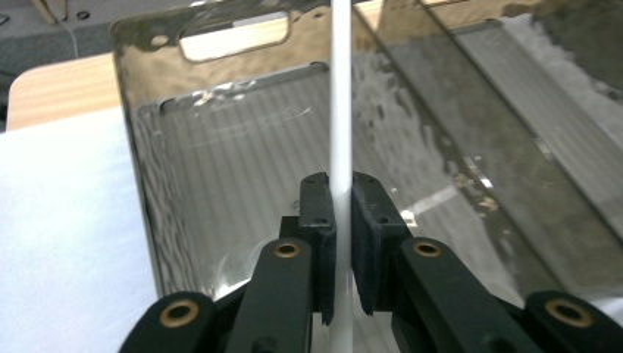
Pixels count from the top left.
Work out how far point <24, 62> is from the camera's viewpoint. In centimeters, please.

113.2 centimeters, roughly.

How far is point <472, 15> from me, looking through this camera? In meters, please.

Approximately 0.322 meters.

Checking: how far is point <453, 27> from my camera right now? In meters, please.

It's roughly 0.325 meters from the lens.

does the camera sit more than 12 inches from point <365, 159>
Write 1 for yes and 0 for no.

0

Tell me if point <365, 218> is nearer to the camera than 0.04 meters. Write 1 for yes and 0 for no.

0

